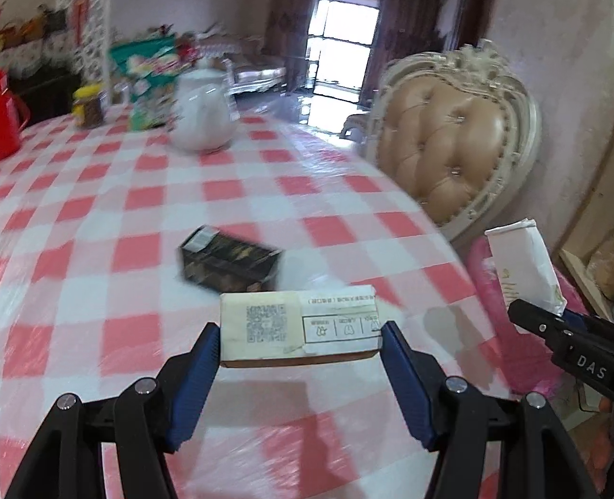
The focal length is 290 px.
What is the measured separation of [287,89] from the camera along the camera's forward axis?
5.049m

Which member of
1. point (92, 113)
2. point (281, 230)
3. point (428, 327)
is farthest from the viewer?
point (92, 113)

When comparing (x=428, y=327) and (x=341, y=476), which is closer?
(x=341, y=476)

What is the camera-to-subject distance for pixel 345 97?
4.963 m

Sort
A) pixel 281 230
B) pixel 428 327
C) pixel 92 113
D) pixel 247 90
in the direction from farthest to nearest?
pixel 247 90
pixel 92 113
pixel 281 230
pixel 428 327

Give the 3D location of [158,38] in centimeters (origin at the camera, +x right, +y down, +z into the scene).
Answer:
(-34.7, -50.1, 49.3)

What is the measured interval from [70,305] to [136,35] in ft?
12.575

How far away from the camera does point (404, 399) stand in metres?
0.085

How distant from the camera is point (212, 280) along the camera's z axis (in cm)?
24.3

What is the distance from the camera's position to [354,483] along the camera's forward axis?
14.6 cm

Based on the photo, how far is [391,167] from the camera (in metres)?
0.778

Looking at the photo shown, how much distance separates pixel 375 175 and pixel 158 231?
37.8 cm

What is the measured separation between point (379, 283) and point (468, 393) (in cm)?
23.2

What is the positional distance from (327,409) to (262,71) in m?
4.816

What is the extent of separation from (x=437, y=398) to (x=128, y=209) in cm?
38.3

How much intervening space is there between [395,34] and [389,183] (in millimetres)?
4991

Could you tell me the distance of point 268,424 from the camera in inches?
6.80

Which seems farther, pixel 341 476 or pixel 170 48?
pixel 170 48

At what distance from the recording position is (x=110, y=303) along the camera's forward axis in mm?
219

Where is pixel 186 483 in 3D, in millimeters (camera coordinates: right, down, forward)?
(-75, 146, 128)

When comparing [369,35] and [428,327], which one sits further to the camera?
[369,35]

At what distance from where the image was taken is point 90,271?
241mm

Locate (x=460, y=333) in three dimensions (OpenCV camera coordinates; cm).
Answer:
(15.5, 8.4, 26.0)
